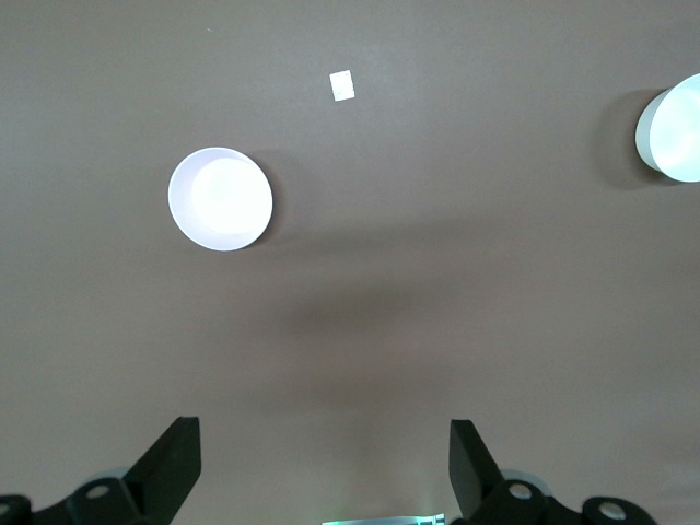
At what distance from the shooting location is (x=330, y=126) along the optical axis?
506 mm

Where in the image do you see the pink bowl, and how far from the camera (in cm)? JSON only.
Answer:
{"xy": [220, 199], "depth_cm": 52.8}

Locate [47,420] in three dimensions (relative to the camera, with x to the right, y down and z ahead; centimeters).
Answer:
(-45.1, 22.6, 62.0)

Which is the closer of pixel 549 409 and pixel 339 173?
pixel 339 173

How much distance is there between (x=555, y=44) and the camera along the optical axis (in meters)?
0.48

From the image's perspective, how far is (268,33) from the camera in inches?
18.72

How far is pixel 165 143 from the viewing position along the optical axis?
0.51 m

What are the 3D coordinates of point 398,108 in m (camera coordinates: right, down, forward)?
(0.054, -0.188, 0.501)

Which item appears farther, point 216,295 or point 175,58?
point 216,295

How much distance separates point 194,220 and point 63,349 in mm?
276

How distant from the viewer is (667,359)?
59.9cm

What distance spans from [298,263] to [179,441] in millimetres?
427

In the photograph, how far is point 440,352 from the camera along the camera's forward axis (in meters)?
0.59

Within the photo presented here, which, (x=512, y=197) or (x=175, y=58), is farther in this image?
(x=512, y=197)

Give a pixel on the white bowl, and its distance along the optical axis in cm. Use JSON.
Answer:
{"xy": [673, 128], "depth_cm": 47.0}

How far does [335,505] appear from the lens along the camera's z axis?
0.67 m

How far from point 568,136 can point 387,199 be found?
9.13 inches

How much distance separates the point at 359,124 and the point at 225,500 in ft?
1.98

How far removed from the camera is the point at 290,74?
0.49 metres
